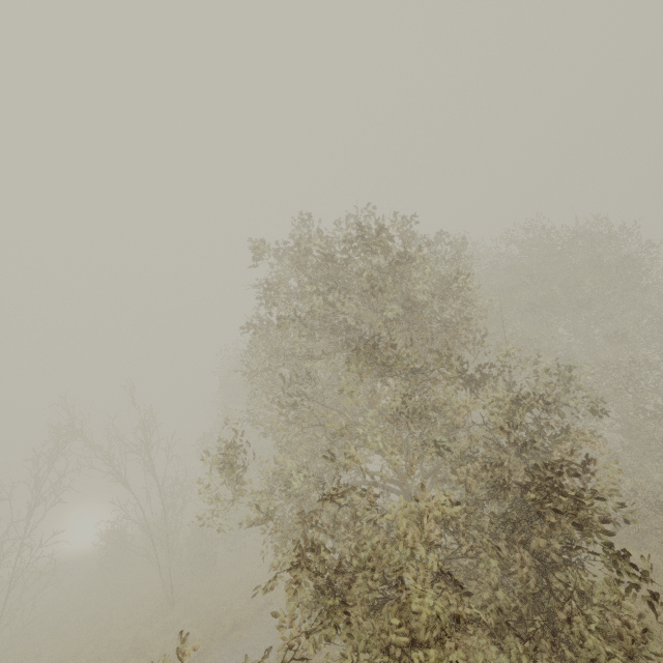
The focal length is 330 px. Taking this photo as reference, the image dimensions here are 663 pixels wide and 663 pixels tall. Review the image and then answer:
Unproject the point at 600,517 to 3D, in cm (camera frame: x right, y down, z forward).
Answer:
(472, 326, 582)

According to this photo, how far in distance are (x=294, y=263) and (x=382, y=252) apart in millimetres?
2540

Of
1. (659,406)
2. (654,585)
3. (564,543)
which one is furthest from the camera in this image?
(659,406)

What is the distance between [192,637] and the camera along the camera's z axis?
1285 centimetres

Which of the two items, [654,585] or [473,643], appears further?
[654,585]

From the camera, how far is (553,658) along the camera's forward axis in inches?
196

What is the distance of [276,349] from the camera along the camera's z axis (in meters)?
10.3

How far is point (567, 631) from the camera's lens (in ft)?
16.4

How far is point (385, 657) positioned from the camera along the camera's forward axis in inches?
160

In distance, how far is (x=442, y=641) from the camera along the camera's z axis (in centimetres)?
344

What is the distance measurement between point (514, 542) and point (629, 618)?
6.87 feet

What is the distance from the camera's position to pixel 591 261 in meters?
17.2

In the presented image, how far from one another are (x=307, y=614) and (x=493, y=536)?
4009 millimetres

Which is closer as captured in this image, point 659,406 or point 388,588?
point 388,588

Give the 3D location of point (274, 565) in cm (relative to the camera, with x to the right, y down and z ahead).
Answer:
(-92, 374, 531)

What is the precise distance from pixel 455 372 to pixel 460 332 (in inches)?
78.8

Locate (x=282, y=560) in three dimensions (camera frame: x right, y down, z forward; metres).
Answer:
(-0.79, 3.69, 5.32)

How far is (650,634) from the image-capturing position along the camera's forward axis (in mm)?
4953

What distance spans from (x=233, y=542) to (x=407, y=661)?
20.5 meters

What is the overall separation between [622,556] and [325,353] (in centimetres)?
621

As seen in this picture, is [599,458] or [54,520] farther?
[54,520]

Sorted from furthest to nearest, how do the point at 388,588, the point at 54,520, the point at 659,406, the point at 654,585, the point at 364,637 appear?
the point at 54,520 → the point at 659,406 → the point at 654,585 → the point at 388,588 → the point at 364,637

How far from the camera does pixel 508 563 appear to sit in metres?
5.50
